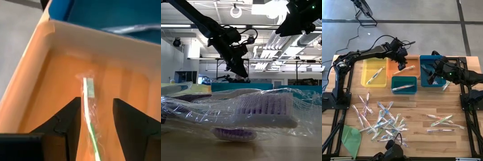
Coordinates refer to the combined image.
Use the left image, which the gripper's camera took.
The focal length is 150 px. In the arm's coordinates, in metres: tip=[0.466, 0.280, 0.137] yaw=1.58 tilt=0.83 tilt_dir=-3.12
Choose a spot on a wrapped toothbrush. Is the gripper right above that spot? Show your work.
Wrapped toothbrush: pixel (89, 111)
Where the gripper would land: (93, 127)
Offset right in the image ≈ -0.005 m
Offset up in the image ≈ 0.021 m
Image right, in the arm's axes = (cos(yaw), sin(yaw)) = (cos(1.58), sin(1.58)) = (-0.009, 1.000)
Image up, in the arm's axes = (-sin(yaw), cos(yaw)) = (-1.000, -0.009)
Move = offset right · image right + offset up · image up = -0.005 · (-0.009, 1.000) + 0.021 · (-1.000, -0.009) = (-0.021, -0.005) m
Goal = tip + move = (0.466, 0.280) + (-0.021, -0.005) = (0.445, 0.275) m
Distance to move = √((-0.021)² + (-0.005)²) = 0.022 m
Lined up (within 0.02 m)? 0.022 ≥ 0.02, so no
